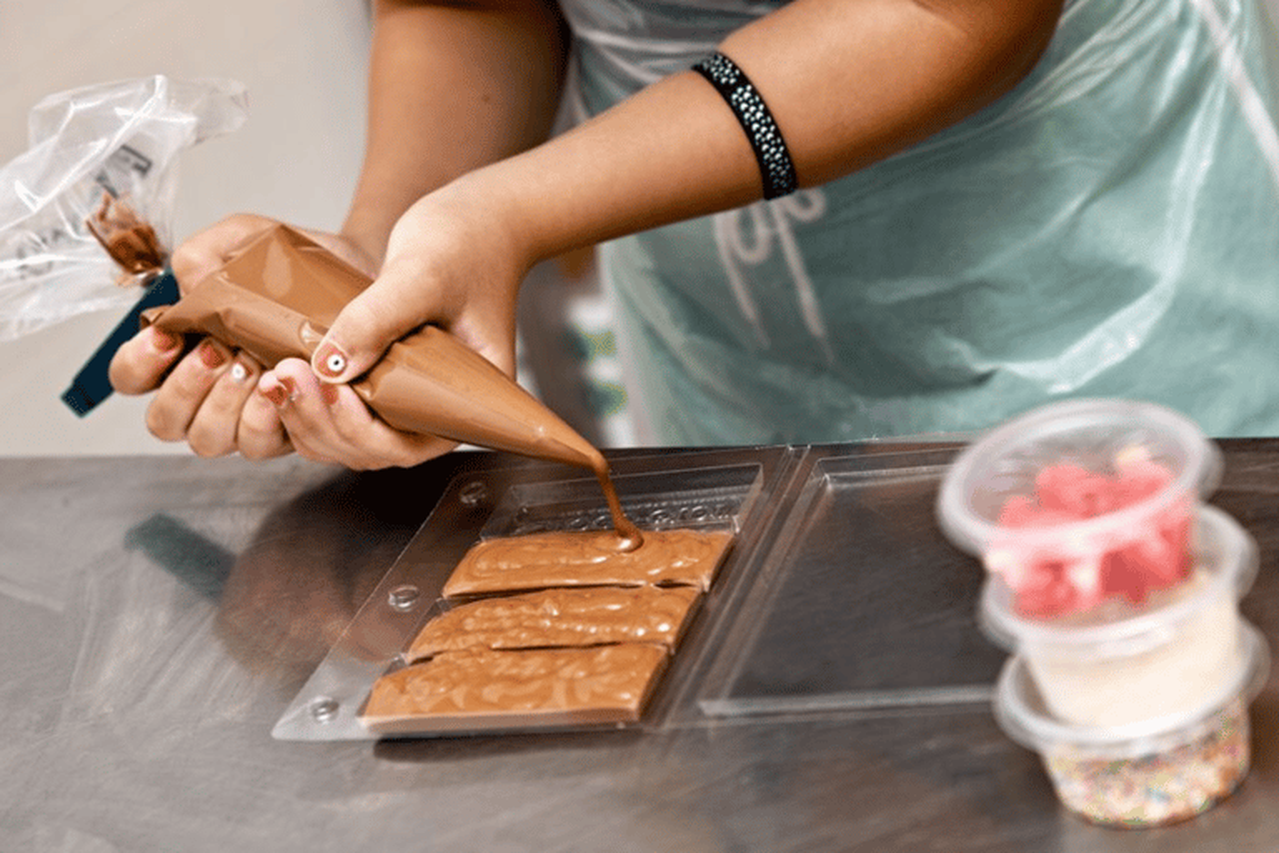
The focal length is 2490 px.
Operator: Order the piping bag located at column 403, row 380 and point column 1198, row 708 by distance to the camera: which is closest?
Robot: Point column 1198, row 708
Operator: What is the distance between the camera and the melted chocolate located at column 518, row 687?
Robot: 0.987 m
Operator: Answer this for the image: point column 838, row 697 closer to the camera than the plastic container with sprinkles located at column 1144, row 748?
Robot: No
